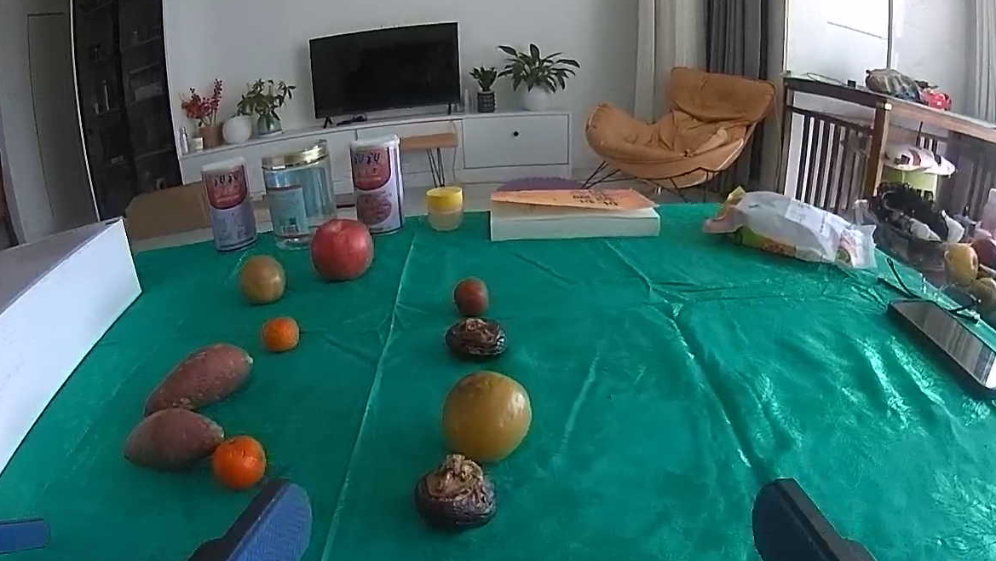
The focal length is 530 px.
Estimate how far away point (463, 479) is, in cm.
25.0
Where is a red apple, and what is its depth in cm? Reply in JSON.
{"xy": [342, 249], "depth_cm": 49.8}
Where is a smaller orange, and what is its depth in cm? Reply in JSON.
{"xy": [280, 334], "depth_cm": 39.4}
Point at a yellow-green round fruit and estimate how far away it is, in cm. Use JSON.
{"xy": [487, 415], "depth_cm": 27.4}
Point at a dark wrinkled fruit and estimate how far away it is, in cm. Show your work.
Position in the image: (455, 492)
Edge pixels: (433, 471), (481, 525)
Size in the image = √((481 − 433)² + (525 − 471)²) = 72 px
Physical size ≈ 3.6 cm
Distance from the camera = focal length × physical size / size in the image = 530 × 3.6 / 72 = 26.5 cm
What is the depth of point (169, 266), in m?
0.592
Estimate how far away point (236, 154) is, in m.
2.648
